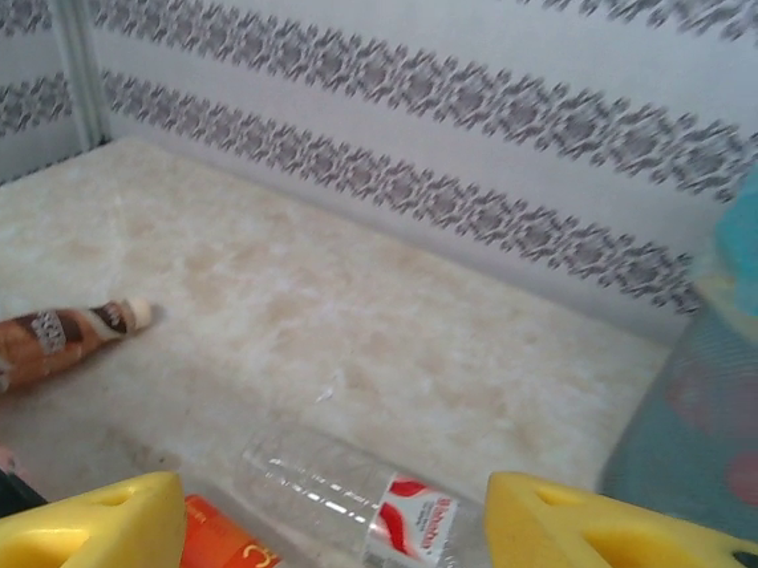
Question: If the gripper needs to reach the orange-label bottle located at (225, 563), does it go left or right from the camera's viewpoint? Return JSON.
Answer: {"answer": "left"}

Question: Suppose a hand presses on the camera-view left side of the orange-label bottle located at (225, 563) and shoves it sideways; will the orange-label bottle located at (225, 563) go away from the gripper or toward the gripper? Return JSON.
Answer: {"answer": "toward the gripper"}

